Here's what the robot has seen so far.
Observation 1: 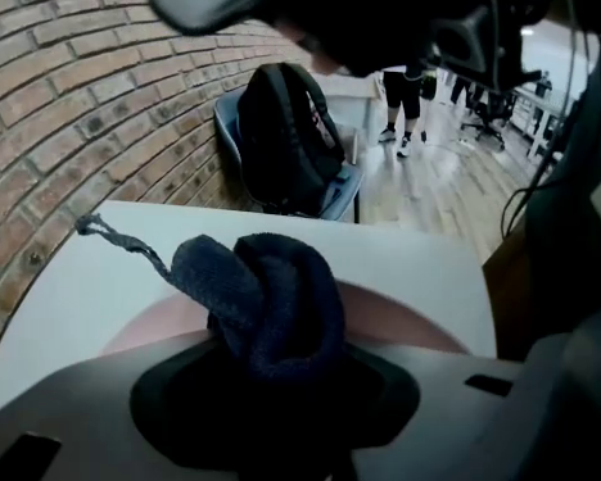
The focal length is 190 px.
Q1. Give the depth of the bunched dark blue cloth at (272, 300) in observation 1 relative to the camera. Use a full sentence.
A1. In camera coordinates, the bunched dark blue cloth at (272, 300) in observation 1 has a depth of 0.085 m.

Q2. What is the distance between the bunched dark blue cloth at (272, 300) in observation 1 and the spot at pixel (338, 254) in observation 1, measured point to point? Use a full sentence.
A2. A straight line from the bunched dark blue cloth at (272, 300) in observation 1 to the spot at pixel (338, 254) in observation 1 would be 0.089 m long.

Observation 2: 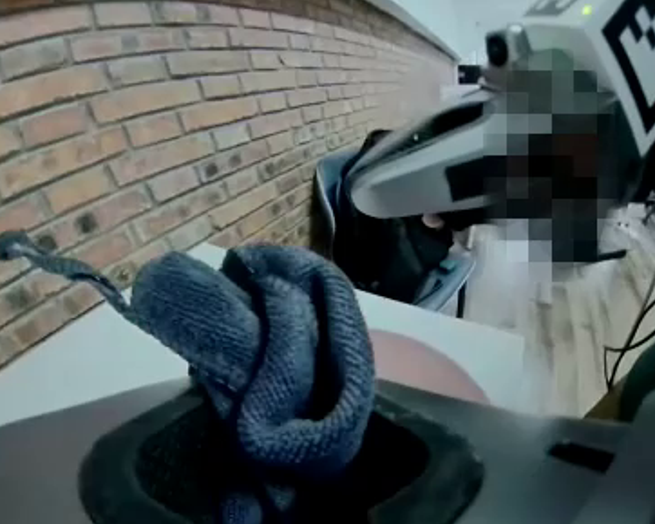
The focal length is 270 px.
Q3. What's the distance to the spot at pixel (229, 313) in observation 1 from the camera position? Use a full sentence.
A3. Relative to the camera, the spot at pixel (229, 313) in observation 1 sits at a depth of 0.079 m.

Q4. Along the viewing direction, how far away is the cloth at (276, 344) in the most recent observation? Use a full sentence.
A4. The cloth at (276, 344) in the most recent observation sits 0.071 m from the camera.

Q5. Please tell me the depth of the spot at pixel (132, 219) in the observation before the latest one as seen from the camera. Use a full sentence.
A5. The spot at pixel (132, 219) in the observation before the latest one has a depth from the camera of 0.228 m.

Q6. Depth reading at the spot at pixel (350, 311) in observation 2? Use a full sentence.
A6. By my estimate, the spot at pixel (350, 311) in observation 2 is 0.080 m from the camera.

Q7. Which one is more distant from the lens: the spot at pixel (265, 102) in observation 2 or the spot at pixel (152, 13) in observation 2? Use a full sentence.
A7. Comparing how far the spot at pixel (265, 102) in observation 2 and the spot at pixel (152, 13) in observation 2 are from the camera, the farther is the spot at pixel (265, 102) in observation 2.

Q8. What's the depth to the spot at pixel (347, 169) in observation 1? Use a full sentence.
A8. The picture puts the spot at pixel (347, 169) in observation 1 at a depth of 0.839 m.

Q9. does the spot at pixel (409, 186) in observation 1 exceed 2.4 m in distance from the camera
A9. Nope.

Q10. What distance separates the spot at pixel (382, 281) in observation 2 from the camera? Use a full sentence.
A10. Seen from the camera, the spot at pixel (382, 281) in observation 2 lies at a depth of 0.864 m.

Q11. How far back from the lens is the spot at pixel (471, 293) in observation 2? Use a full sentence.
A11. The z-distance from the camera to the spot at pixel (471, 293) in observation 2 is 1.491 m.

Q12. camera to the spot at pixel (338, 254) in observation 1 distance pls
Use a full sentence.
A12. The picture puts the spot at pixel (338, 254) in observation 1 at a depth of 0.162 m.

